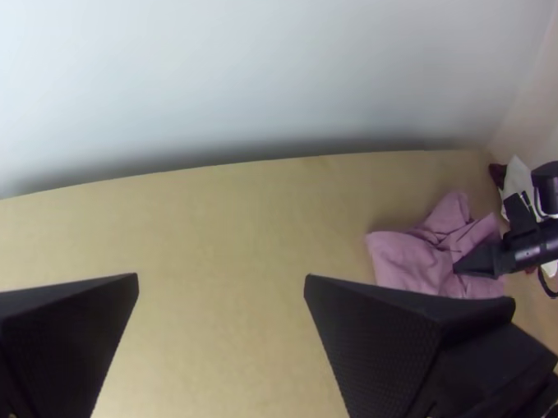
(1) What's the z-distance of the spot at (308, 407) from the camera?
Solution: Roughly 24.0cm from the viewpoint.
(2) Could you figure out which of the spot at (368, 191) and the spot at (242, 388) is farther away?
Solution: The spot at (368, 191), by depth.
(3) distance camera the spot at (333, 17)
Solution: Close to 35.1cm.
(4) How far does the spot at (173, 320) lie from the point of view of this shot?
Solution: Roughly 26.6cm from the viewpoint.
